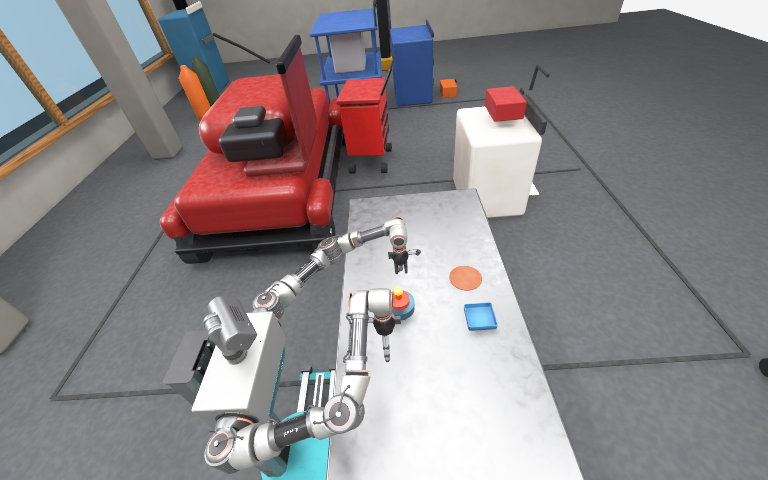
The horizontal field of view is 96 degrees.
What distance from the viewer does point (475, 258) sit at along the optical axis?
2064mm

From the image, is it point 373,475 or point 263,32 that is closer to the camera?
point 373,475

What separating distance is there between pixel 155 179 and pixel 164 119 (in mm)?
900

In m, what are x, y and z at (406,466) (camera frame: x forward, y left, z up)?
(1.324, -0.085, -0.859)

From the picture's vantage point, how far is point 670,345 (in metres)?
2.397

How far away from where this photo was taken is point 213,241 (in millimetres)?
3174

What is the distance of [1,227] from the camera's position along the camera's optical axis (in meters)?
3.821

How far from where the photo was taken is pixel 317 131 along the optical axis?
3.740 m

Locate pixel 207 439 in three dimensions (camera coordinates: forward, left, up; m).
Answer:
(2.219, 1.122, -1.268)

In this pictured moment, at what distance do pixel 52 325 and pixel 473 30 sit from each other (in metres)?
9.148

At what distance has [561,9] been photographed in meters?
7.958

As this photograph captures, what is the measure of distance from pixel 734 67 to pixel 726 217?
4.366m

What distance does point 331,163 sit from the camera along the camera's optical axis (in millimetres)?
3785

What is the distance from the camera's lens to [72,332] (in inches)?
115.66

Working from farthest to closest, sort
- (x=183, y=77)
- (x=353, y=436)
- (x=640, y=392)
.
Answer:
1. (x=183, y=77)
2. (x=640, y=392)
3. (x=353, y=436)

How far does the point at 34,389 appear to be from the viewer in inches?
101.71

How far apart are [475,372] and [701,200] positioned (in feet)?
11.277

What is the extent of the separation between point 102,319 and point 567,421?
3.657m

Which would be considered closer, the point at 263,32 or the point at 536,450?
the point at 536,450

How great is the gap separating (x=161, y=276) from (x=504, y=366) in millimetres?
3202

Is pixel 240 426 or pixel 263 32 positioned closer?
pixel 240 426

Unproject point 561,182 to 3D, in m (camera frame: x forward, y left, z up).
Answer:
(3.847, -1.956, 0.634)

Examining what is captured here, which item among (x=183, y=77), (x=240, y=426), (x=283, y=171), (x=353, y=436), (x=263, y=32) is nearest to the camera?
(x=240, y=426)
